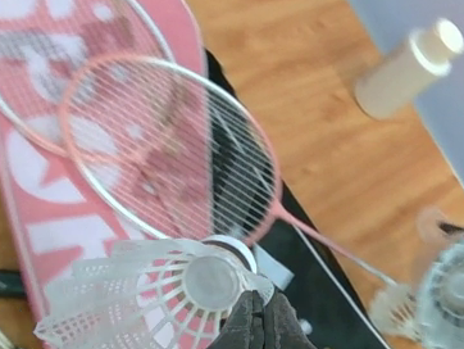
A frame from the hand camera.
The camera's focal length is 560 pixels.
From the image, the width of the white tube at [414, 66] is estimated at 6.2 centimeters.
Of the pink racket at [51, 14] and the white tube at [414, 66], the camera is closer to the pink racket.
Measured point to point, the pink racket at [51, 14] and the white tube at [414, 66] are 43.3 centimeters apart.
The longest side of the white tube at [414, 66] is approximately 16.2 centimeters.
